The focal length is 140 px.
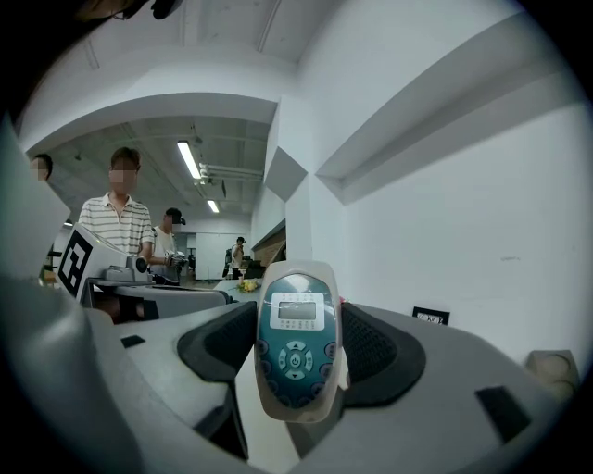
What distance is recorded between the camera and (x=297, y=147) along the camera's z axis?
657 mm

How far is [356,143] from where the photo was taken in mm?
443

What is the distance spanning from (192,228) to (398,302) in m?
6.04

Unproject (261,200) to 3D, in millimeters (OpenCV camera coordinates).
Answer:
(-748, -724, 2791)

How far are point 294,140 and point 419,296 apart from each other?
86.2 cm

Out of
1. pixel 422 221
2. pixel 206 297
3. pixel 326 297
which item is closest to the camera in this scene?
pixel 326 297

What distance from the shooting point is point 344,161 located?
0.55 metres

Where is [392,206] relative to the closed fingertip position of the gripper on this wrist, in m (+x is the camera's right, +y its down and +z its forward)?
(0.345, -0.155, 0.335)

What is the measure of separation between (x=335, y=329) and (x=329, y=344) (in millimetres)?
11

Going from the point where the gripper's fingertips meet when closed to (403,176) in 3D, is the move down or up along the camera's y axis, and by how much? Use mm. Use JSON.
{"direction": "up", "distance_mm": 256}

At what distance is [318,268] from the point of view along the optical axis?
0.321 ft

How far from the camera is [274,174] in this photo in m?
0.82

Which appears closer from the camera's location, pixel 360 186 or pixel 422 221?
pixel 422 221

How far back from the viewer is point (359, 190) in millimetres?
589

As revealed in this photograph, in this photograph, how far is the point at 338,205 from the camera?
0.68 meters

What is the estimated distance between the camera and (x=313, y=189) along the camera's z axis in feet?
2.11

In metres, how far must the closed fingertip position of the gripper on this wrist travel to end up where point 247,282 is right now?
1.31

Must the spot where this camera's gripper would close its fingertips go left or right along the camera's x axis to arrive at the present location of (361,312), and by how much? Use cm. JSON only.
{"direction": "right", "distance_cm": 4.5}

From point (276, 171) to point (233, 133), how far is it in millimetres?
2181

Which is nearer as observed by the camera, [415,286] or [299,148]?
[415,286]

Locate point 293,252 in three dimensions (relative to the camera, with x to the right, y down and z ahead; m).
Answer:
(-0.028, 0.100, 0.819)

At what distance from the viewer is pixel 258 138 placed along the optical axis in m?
2.20

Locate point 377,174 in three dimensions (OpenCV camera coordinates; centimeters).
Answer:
(32.1, -24.6, 49.5)

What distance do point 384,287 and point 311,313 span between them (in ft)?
1.66

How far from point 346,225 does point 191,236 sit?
597.4cm

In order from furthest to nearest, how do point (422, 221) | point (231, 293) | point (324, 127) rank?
1. point (231, 293)
2. point (324, 127)
3. point (422, 221)

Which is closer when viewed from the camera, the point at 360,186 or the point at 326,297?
the point at 326,297
